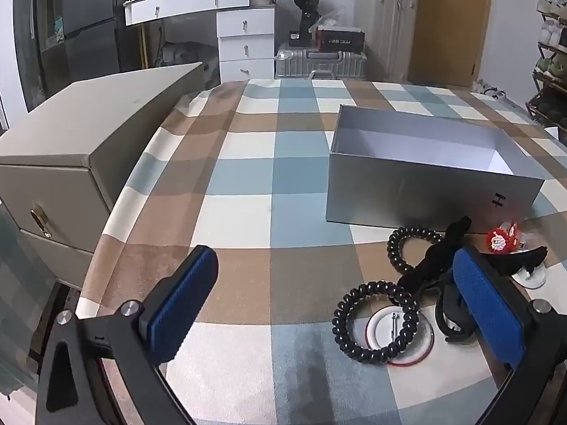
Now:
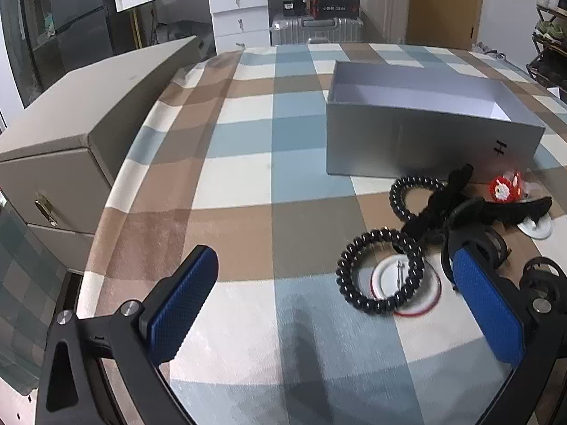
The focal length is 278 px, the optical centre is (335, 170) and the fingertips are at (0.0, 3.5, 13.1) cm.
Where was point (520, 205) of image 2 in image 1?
[515, 255]
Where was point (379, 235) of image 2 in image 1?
[375, 287]
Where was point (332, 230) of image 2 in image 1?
[329, 279]
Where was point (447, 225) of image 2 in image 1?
[443, 278]
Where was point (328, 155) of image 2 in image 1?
[329, 202]
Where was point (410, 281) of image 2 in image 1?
[404, 333]
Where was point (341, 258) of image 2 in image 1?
[337, 308]
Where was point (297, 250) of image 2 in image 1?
[294, 296]
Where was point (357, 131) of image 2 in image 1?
[359, 181]
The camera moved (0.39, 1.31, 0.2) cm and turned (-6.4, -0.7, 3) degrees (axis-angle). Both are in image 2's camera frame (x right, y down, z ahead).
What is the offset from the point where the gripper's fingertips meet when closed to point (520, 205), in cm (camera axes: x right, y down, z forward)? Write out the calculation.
Same point in image 1: (515, 255)
Lens distortion: too large to triangulate
Depth by eye ≈ 17.9 cm
Right of the camera ≈ 14.3 cm
Down from the camera ≈ 2.7 cm
From the fingertips = (right, down, depth) − fingertips = (14.3, 2.7, 17.9) − (0.0, 3.5, 13.1) = (14.3, -0.8, 4.8) cm
Is that point where the fingertips would close? no
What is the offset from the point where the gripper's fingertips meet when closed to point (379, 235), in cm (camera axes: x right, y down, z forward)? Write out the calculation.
Same point in image 1: (375, 287)
Lens distortion: too large to triangulate
Depth by eye ≈ 16.4 cm
Right of the camera = (x − centre x) × depth ÷ focal length = (379 − 335) × 16.4 ÷ 278 = 2.6 cm
Down from the camera = (y − centre y) × depth ÷ focal length = (235 − 170) × 16.4 ÷ 278 = 3.8 cm
From the fingertips = (right, down, depth) − fingertips = (2.6, 3.8, 16.4) − (0.0, 3.5, 13.1) = (2.6, 0.3, 3.3) cm
Is that point where the fingertips would close? no
